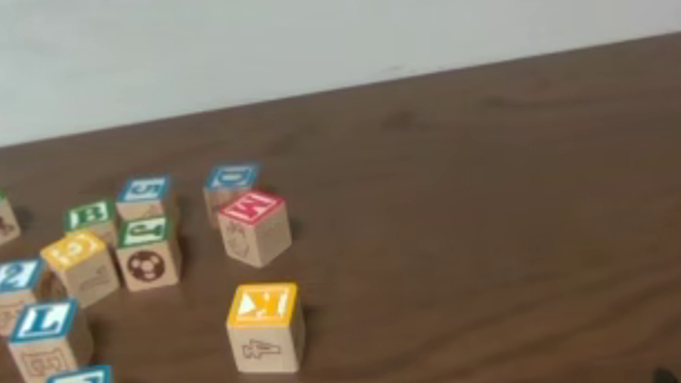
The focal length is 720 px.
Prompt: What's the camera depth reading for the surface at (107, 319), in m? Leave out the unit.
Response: 0.386

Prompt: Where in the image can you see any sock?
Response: no sock in this image

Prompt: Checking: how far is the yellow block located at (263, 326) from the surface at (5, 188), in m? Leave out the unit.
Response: 0.315

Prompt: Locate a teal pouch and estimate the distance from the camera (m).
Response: no teal pouch in this image

